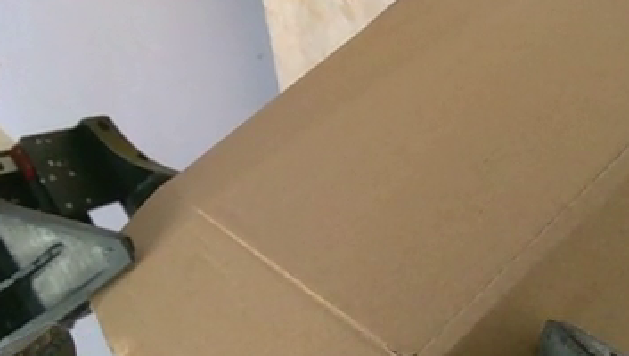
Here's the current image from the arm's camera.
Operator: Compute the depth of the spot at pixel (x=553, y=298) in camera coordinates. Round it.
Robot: 6 inches
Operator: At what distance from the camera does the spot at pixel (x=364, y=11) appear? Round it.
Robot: 24 inches
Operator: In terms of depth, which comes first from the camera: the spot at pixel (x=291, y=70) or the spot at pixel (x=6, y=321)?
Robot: the spot at pixel (x=6, y=321)
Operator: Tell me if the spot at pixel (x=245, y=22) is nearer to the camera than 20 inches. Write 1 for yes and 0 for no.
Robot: 0
